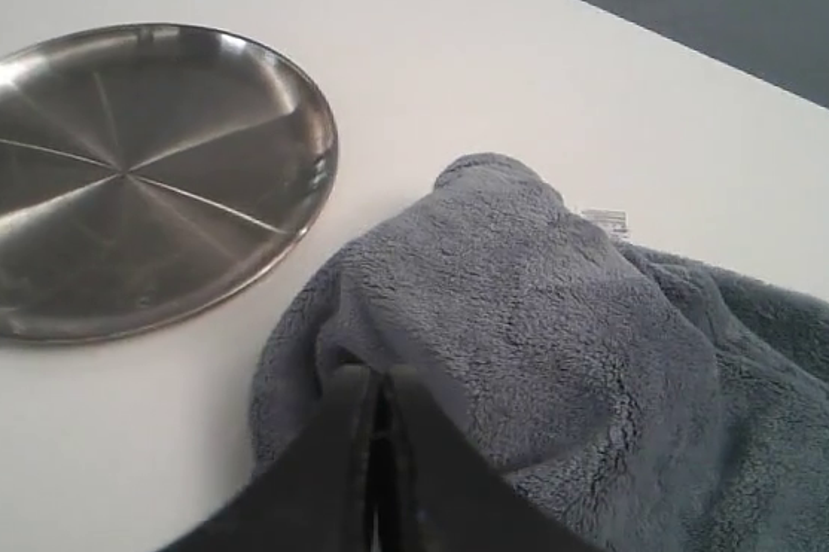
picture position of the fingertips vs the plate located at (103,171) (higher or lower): Lower
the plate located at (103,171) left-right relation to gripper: Left
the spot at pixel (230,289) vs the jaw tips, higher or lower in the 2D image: Higher
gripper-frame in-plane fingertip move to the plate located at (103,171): 0.16 metres to the left; 0.04 metres down
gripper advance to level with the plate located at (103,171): 0.35 metres
